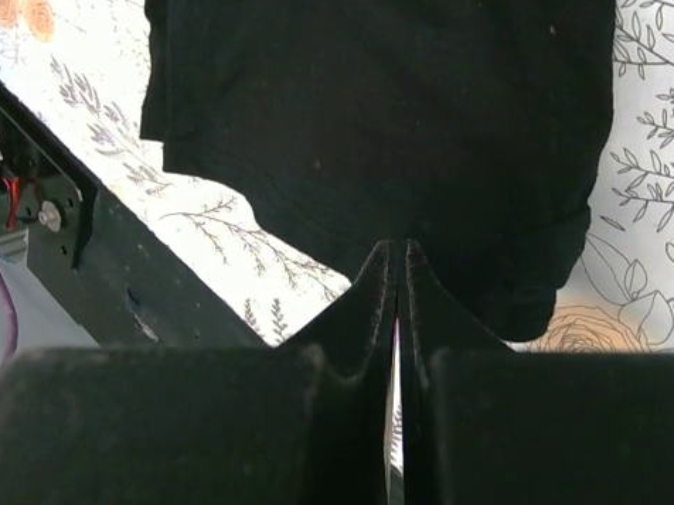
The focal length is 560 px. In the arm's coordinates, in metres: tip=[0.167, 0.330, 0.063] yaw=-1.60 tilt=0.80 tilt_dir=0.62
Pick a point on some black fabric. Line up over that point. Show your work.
Black fabric: at (380, 13)
Where the gripper would land: (465, 214)
Error right in the image ≈ -0.031 m
Error up in the image ≈ 0.063 m
Image right, in the arm's axes = (cos(yaw), sin(yaw)) = (cos(-1.60), sin(-1.60)) = (-0.029, -1.000)
Image up, in the arm's axes = (-sin(yaw), cos(yaw)) = (1.000, -0.029)
Move = error right × image right + error up × image up = -0.031 × (-0.029, -1.000) + 0.063 × (1.000, -0.029) = (0.064, 0.029) m
New position = tip + move = (0.167, 0.330) + (0.064, 0.029) = (0.231, 0.359) m
Distance to move = √(0.064² + 0.029²) = 0.070 m
Lined up before moving (within 0.02 m)? 0.070 ≥ 0.02, so no
